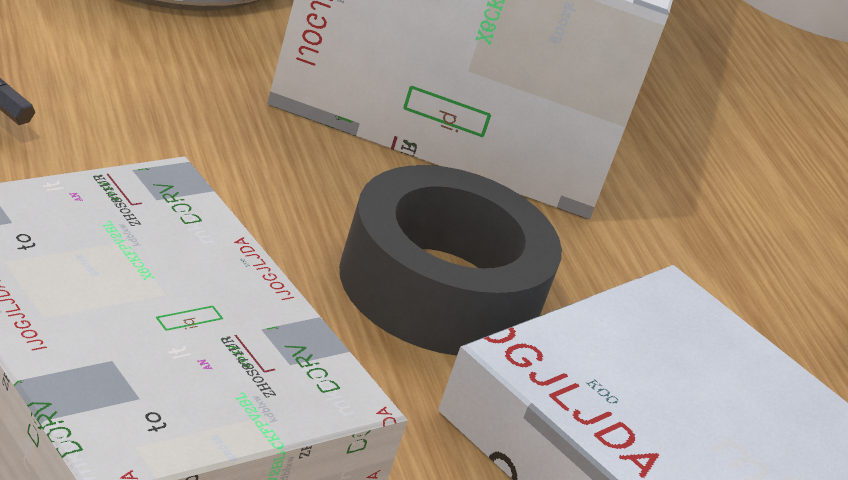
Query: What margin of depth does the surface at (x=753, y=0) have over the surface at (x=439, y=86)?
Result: The surface at (x=753, y=0) sits 0.147 m further back.
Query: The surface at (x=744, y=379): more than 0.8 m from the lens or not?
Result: no
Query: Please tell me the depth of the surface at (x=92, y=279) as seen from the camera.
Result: It's about 0.383 m away.
